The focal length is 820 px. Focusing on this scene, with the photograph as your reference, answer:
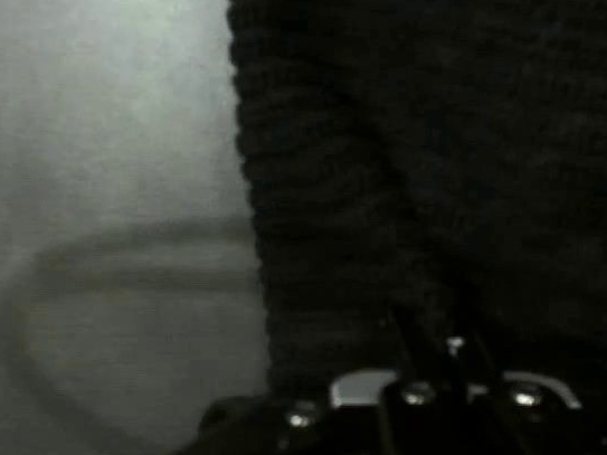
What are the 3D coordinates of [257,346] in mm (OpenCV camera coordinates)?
(-11, 28, 194)

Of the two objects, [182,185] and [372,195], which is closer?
[372,195]

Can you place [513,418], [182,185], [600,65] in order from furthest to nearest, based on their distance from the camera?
[182,185] → [600,65] → [513,418]

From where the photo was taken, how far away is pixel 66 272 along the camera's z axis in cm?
20.5

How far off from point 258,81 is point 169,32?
27 millimetres

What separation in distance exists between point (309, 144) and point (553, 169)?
0.163 ft

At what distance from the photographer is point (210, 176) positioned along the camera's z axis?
0.625 feet

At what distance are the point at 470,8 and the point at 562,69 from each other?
0.072ft

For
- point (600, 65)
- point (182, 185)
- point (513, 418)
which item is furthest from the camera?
point (182, 185)

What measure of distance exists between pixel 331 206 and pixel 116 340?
7.0 centimetres

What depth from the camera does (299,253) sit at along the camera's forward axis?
17.7 centimetres

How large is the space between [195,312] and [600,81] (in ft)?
0.34

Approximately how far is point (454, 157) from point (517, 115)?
0.01 metres

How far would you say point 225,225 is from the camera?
0.19 meters

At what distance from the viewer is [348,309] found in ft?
0.57

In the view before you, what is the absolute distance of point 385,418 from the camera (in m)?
0.12

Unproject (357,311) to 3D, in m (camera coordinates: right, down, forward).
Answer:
(0.011, 0.018, 0.174)

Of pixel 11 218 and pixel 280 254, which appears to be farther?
pixel 11 218

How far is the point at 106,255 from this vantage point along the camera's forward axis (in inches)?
7.91

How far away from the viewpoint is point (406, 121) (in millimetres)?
174

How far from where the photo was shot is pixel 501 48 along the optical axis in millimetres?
165

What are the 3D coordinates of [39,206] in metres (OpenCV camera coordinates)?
(-0.066, -0.005, 0.204)
